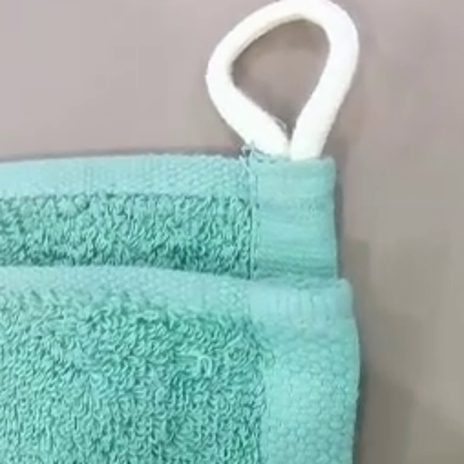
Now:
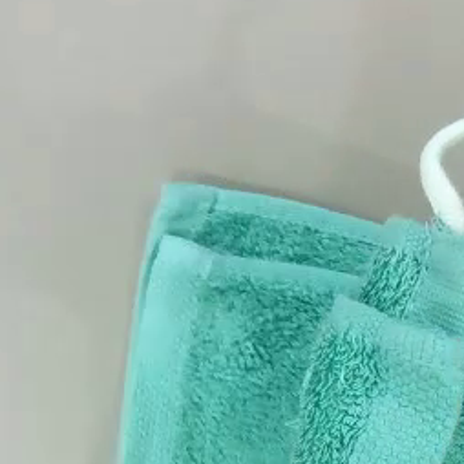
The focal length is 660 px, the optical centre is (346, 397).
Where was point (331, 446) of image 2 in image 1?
moved
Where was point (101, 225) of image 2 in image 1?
out of view
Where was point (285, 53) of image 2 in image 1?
out of view
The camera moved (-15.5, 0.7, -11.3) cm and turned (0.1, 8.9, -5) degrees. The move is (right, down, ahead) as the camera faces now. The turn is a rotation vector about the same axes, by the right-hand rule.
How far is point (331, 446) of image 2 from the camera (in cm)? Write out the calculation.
Same point in image 1: it moved, so can't triangulate
Depth ≈ 12.7 cm
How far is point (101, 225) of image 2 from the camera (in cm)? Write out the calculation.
Same point in image 1: out of view, so can't triangulate
Depth ≈ 20.6 cm
